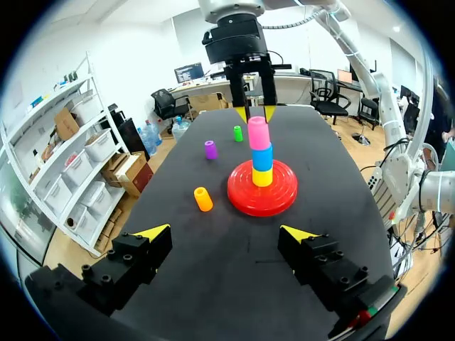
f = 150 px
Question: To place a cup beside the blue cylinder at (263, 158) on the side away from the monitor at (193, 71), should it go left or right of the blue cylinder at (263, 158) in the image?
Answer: right

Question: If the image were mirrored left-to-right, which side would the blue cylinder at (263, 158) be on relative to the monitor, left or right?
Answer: left

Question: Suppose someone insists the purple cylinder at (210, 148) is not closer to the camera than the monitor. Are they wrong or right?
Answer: wrong

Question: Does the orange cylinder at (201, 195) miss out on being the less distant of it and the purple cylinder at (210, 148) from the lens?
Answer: no

